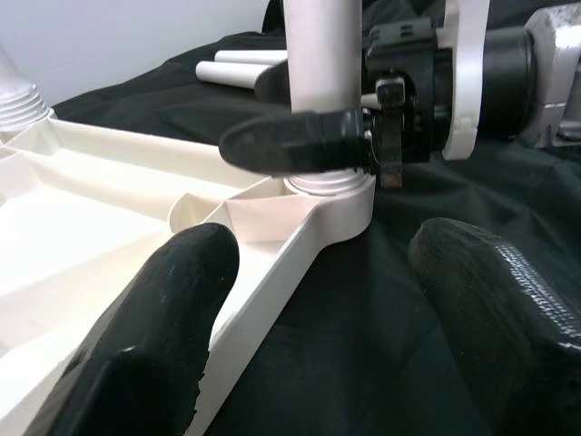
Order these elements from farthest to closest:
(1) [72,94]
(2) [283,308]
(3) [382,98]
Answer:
(1) [72,94], (2) [283,308], (3) [382,98]

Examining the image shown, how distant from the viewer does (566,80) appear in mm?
135

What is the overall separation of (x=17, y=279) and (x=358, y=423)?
210mm

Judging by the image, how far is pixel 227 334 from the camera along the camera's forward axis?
0.478ft

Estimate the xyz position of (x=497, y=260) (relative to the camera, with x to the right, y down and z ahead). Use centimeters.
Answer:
(3.8, 0.8, 6.8)

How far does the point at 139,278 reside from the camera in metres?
0.07

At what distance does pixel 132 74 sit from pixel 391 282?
0.57 meters

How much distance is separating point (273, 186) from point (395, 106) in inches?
3.72

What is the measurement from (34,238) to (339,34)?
0.24 m

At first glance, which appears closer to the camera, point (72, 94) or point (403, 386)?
point (403, 386)

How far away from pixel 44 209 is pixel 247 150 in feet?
0.71

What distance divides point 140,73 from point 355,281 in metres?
0.56

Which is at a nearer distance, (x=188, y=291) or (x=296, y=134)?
(x=188, y=291)

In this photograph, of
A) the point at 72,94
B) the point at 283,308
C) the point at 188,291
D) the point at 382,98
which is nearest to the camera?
the point at 188,291

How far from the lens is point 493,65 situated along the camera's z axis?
14.2 centimetres

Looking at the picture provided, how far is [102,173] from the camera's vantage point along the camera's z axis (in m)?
0.28

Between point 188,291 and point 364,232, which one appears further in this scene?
point 364,232

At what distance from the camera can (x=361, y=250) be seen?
0.735 ft

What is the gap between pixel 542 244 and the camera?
0.711 ft

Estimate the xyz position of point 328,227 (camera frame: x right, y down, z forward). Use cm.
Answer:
(1.9, 0.6, 21.4)

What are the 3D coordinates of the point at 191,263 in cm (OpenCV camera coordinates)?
(-2.1, 1.0, 7.4)

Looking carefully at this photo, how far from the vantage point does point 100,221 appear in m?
0.26

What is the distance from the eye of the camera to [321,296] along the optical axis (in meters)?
0.20
